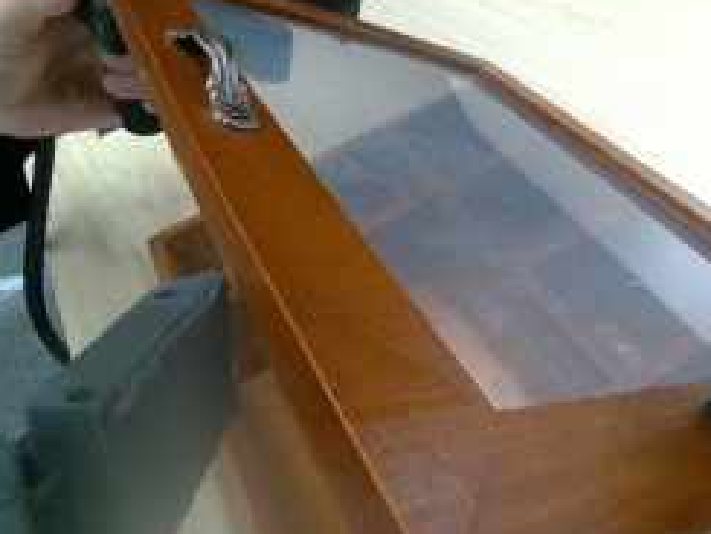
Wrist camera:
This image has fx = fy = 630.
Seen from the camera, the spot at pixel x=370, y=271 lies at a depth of 106 mm.
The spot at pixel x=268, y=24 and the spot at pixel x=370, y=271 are 202 mm apart.
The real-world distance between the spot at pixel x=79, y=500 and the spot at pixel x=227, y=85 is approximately 123 mm.
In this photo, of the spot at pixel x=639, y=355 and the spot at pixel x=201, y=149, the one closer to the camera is the spot at pixel x=201, y=149.
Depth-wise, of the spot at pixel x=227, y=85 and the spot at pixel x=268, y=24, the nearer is the spot at pixel x=227, y=85.
